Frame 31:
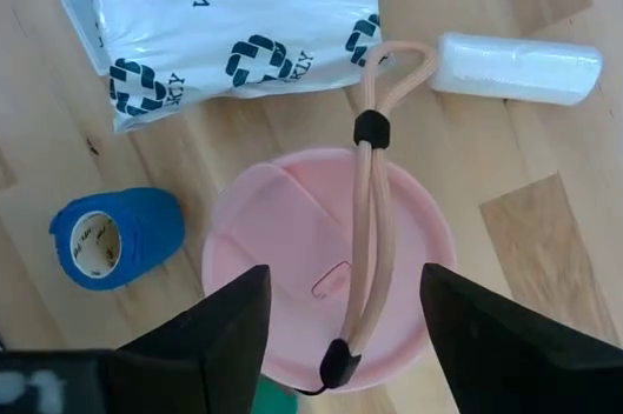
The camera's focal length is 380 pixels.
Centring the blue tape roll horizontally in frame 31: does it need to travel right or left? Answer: right
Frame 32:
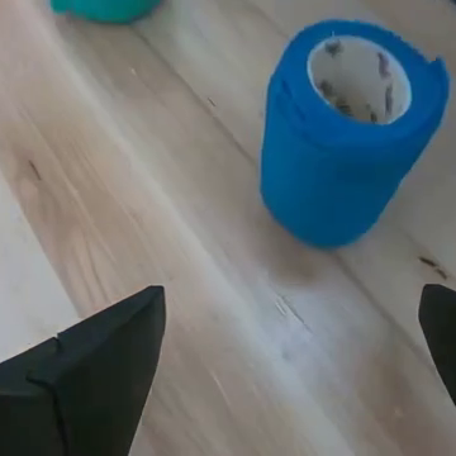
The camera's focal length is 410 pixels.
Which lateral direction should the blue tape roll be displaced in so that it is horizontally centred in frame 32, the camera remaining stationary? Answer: left
